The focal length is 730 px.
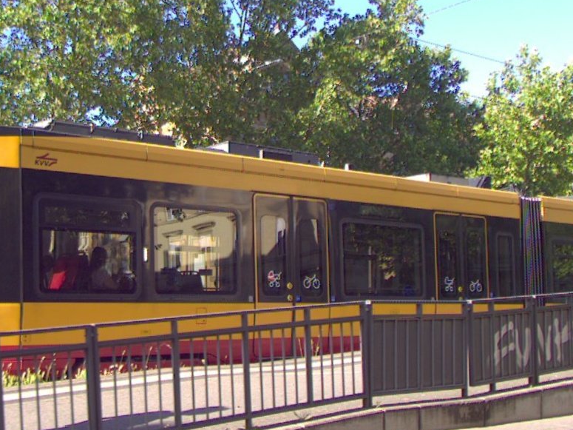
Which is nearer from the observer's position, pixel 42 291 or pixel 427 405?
pixel 427 405

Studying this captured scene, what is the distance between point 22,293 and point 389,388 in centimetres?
436

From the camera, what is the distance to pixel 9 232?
8.37 meters

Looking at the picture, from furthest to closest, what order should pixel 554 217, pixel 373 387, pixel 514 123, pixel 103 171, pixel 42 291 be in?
1. pixel 514 123
2. pixel 554 217
3. pixel 103 171
4. pixel 42 291
5. pixel 373 387

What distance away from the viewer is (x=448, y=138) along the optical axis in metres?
43.6

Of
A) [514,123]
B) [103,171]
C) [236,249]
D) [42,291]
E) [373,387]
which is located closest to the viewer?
[373,387]

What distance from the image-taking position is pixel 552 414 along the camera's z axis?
27.8 ft

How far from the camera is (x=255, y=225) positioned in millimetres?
14039

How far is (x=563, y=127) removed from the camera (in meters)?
30.1

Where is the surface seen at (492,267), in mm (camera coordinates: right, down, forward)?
(3821, 1003, 15047)

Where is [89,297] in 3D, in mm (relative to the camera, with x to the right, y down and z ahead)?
(-2509, 1008, 9052)

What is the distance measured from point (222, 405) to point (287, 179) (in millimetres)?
5414

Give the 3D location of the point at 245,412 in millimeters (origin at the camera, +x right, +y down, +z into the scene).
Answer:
(-333, 1576, 6027)

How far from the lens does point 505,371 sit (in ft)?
27.8

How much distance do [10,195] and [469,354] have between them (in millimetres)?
5440

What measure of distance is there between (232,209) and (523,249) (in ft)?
24.2

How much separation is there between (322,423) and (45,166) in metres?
4.72

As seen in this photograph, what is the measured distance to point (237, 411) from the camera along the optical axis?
6483mm

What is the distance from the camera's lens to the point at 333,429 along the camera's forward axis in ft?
21.2

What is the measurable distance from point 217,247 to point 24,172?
310 centimetres

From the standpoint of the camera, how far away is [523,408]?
8.33 meters

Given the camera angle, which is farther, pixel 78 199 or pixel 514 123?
pixel 514 123

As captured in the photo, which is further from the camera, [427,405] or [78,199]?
[78,199]
